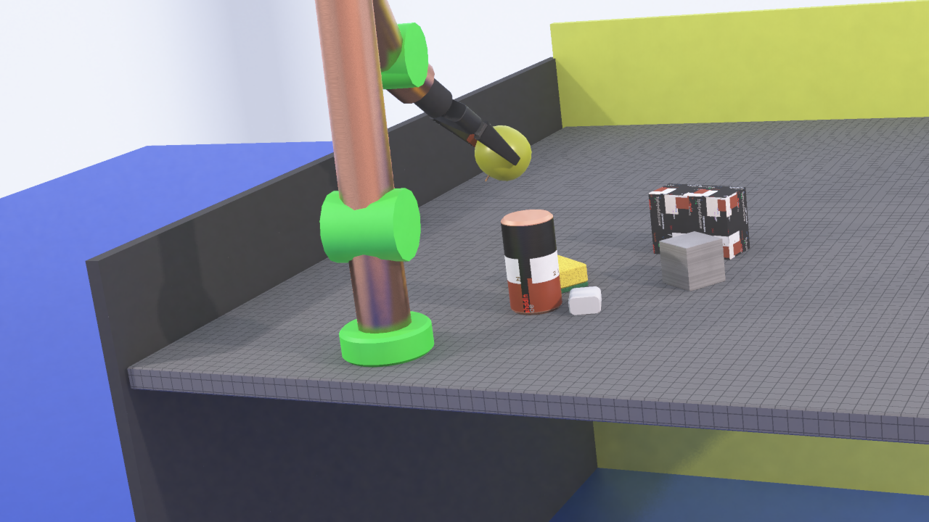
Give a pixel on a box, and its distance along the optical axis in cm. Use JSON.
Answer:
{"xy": [701, 214], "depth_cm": 202.3}

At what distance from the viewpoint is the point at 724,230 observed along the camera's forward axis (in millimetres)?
2007

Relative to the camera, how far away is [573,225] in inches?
90.44

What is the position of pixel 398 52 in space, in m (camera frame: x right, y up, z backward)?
(-0.085, 0.270, -1.950)

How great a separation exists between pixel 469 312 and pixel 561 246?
0.991ft

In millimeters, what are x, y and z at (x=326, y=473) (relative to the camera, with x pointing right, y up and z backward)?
(-211, -326, -2306)

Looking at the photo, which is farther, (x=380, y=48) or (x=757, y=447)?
(x=757, y=447)

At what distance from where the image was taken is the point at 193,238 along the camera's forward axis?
200.3 centimetres

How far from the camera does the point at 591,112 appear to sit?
3.047m

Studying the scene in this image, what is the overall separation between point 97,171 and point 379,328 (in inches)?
236.90

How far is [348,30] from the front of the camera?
5.543 feet

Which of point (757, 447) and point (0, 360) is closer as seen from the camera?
point (757, 447)

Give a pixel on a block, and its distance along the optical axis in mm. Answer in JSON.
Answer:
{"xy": [692, 261], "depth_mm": 1896}

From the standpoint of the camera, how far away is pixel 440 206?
99.22 inches

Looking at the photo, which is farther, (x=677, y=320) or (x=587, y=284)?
(x=587, y=284)

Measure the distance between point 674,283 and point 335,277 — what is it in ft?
1.692

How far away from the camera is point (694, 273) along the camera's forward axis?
1901mm

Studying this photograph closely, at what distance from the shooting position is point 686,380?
160.1 centimetres

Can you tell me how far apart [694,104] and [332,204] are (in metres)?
1.358
